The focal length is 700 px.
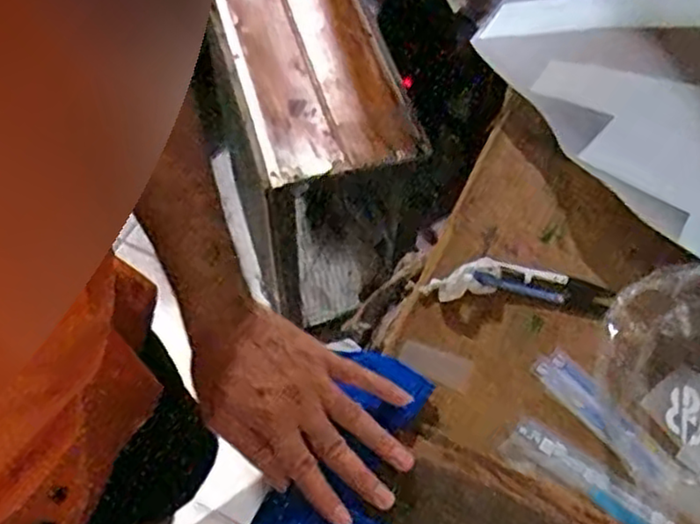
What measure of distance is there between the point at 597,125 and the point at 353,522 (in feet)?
1.329

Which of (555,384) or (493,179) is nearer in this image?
(555,384)

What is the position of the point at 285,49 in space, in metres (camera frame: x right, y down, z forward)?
(-0.098, -0.321, 1.052)

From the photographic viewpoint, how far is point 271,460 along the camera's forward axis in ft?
1.569

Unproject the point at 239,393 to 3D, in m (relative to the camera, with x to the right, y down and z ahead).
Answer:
(-0.075, 0.089, 0.474)

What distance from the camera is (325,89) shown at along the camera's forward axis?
1.008 m

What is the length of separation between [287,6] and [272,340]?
74.4 cm

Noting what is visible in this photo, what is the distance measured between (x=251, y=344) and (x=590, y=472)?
11.00 inches

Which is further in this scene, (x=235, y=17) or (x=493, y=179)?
(x=235, y=17)

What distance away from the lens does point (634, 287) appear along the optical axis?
573 mm

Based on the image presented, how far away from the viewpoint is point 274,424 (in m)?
0.476

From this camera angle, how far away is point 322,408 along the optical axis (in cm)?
49.1

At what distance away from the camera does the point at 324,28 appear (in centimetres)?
106.9

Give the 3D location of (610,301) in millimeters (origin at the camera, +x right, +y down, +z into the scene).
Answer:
(217, 33, 580)

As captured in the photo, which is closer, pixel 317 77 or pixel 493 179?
pixel 493 179

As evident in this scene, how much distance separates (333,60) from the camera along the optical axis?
40.85 inches

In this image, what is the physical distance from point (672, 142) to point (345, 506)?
45.0 centimetres

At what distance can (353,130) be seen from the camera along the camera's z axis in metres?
0.963

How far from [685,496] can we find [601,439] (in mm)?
70

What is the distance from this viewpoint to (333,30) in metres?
1.062

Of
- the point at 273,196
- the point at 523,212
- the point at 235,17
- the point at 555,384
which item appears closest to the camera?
the point at 555,384

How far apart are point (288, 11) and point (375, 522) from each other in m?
0.836

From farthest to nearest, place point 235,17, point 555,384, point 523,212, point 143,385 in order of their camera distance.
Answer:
1. point 235,17
2. point 523,212
3. point 555,384
4. point 143,385
